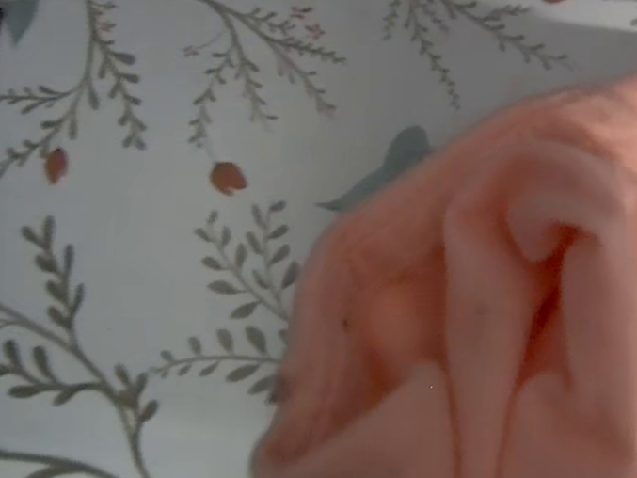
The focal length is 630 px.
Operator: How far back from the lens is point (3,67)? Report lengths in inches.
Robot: Somewhere near 7.0 inches.
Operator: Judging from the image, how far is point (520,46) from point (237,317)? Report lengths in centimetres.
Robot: About 8.4 centimetres, straight-line.
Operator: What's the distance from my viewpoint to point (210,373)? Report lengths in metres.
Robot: 0.152 metres.
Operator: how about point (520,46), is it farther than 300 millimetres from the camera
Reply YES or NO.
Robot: NO
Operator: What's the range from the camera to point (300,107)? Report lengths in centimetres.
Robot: The depth is 15.1 centimetres.
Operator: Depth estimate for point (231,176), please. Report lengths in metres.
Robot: I'd say 0.155 metres.
